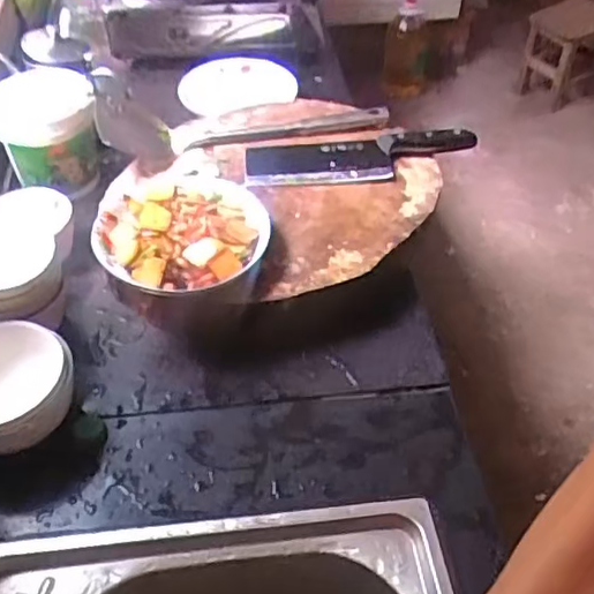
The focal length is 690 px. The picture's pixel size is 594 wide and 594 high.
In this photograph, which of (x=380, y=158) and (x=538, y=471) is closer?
(x=380, y=158)

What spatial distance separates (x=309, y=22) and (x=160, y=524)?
0.928m

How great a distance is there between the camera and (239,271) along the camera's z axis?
711 mm

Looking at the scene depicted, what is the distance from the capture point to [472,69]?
2.502m

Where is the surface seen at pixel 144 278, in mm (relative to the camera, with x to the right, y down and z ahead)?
(-153, -18, 700)

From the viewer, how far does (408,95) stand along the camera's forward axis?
2.316 metres

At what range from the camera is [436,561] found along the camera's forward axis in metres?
0.601

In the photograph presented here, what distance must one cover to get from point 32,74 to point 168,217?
0.327 meters

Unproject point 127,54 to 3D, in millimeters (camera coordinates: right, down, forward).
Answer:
(-273, -388, 1147)

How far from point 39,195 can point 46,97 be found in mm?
129

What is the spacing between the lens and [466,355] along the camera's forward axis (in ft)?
5.725

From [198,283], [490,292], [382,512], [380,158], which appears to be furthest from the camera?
[490,292]

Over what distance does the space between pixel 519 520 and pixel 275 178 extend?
0.993 metres

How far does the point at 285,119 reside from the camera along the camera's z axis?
0.941 m

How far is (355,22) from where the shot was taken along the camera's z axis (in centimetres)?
217.3

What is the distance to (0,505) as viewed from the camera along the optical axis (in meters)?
0.656

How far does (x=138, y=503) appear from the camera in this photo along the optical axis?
2.075 feet

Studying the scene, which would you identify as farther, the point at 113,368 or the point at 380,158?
the point at 380,158

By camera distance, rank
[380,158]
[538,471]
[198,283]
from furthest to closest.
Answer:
[538,471], [380,158], [198,283]

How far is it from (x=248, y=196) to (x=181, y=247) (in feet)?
0.425

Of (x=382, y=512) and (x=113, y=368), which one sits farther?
(x=113, y=368)

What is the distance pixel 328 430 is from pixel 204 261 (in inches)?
8.51

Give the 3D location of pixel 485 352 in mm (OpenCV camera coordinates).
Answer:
(485, 143, 1763)
